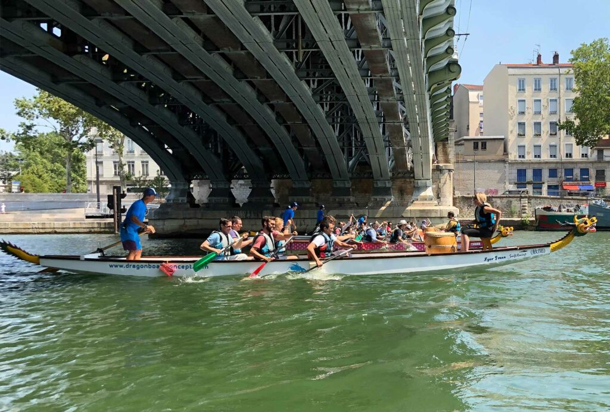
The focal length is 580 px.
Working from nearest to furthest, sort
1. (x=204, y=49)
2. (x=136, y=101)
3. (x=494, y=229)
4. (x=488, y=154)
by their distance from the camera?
(x=494, y=229) < (x=204, y=49) < (x=136, y=101) < (x=488, y=154)

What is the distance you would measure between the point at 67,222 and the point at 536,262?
2711 centimetres

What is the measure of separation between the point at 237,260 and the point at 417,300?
4.34m

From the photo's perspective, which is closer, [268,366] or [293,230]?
[268,366]

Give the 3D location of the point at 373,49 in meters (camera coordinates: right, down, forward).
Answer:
(1.87, -4.26, 15.84)

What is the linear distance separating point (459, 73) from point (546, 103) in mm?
46081

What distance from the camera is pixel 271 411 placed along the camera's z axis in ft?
18.2

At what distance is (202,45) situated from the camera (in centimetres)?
1694

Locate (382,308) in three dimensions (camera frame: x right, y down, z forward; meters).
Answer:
(1.36, 1.79, 10.17)

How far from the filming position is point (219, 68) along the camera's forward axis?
18.0 metres

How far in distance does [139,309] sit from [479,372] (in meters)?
6.28

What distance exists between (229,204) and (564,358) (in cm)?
2631

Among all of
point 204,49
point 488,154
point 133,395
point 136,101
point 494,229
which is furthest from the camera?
point 488,154

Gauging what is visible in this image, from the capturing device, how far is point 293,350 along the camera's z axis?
753 cm

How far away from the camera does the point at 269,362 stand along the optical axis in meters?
7.02

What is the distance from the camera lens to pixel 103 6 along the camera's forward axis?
1520cm

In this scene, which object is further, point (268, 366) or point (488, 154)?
point (488, 154)

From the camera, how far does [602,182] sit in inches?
2318

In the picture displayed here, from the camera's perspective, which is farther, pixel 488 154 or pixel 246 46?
pixel 488 154

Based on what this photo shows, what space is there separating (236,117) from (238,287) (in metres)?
13.3

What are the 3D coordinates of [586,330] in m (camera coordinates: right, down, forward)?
(4.06, 1.80, 8.40)

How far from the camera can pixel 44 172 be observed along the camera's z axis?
243 feet

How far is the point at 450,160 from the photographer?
39406mm
